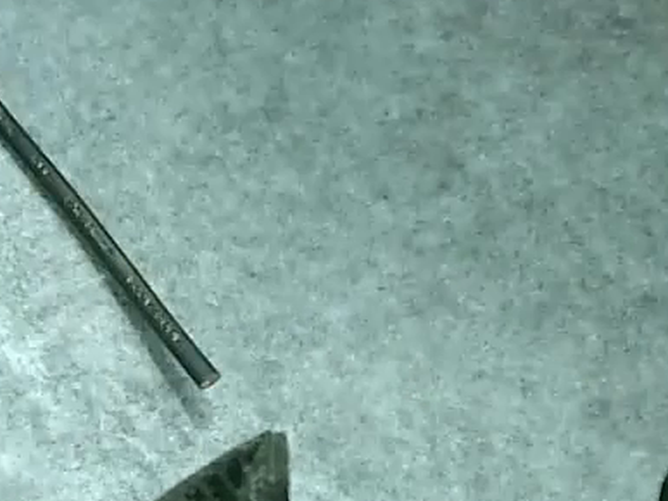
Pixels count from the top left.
From the surface at (271, 187) to the surface at (126, 101) it is 0.043 m.
From the surface at (352, 344) to the surface at (278, 237) it is 0.032 m.
From the surface at (285, 50) to the surface at (634, 156) it is 0.093 m.
The surface at (126, 101) lies at roughly 0.199 m from the camera.
Of the surface at (352, 344) and the surface at (444, 40), the one farther from the camera is the surface at (444, 40).
